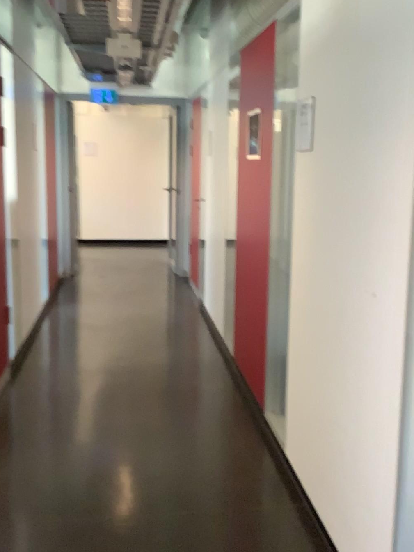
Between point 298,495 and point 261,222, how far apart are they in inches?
59.6

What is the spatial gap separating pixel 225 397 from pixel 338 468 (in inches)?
69.4

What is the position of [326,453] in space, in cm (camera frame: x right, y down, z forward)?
(45, 66, 247)

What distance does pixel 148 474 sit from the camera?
3.07 m

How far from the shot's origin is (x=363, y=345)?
207 cm

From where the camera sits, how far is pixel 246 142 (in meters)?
4.07

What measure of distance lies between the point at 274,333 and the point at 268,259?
1.39 ft

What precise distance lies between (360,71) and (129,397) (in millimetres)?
2575

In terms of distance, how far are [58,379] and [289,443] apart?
1.85 meters

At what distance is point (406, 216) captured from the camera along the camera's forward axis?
1.74m

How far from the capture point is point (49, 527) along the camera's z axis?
2.63m

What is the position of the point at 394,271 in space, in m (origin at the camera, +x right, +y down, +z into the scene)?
(0.52, -0.01, 1.82)

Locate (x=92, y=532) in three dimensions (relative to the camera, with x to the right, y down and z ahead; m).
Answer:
(-0.44, 0.99, 2.59)

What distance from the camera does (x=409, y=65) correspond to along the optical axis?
67.1 inches

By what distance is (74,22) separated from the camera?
167 inches

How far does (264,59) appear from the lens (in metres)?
3.66

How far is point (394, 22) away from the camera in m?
1.79
